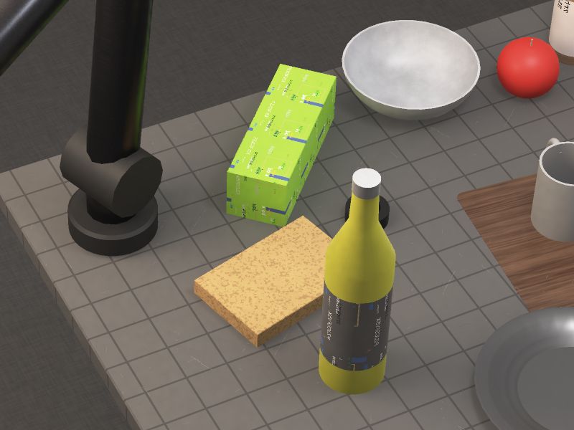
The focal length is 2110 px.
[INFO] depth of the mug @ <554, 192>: 8.3ft
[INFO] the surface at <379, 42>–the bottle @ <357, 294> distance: 2.0ft
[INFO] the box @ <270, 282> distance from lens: 8.1ft
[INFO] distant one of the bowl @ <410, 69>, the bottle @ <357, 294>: the bowl
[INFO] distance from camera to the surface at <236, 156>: 8.4ft
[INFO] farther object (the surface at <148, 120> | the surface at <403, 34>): the surface at <148, 120>
